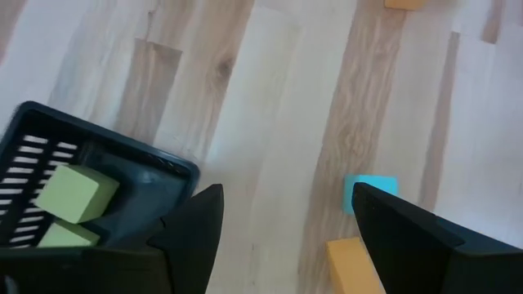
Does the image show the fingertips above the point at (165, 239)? yes
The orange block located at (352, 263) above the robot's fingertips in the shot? no
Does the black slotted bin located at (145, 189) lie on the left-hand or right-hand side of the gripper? left
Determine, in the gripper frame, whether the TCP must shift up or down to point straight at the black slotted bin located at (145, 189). down
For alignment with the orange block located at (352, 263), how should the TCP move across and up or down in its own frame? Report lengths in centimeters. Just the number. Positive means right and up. 5.5, -9.0
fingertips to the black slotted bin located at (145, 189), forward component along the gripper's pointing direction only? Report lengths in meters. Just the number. 0.084
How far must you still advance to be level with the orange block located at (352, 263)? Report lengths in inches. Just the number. 2.3
